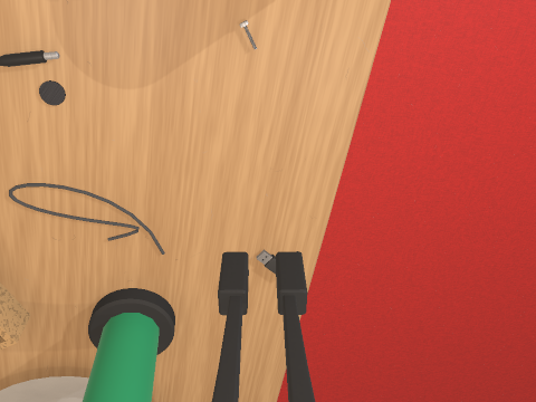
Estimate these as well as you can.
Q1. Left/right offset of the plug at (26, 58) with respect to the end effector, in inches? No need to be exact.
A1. Left by 7 inches.

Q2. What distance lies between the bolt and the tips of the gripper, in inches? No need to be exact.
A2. Roughly 11 inches.

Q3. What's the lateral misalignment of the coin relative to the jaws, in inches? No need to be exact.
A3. Left by 7 inches.

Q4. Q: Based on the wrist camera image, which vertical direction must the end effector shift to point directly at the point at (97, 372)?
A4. Down.

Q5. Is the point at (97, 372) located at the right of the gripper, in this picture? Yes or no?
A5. No.

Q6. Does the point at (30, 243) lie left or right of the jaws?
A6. Left.

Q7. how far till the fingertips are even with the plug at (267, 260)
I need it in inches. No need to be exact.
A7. Roughly 10 inches.

